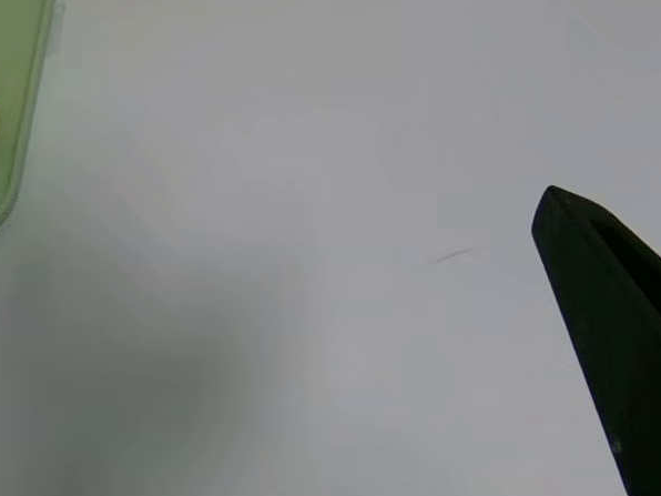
### Is point column 603, row 338 nearer to the camera than point column 550, row 44, or the other way round?
Point column 603, row 338

### Quick one: depth of point column 389, row 137?
351 millimeters

### distance from point column 412, row 14 to point column 550, row 44?
69 millimeters

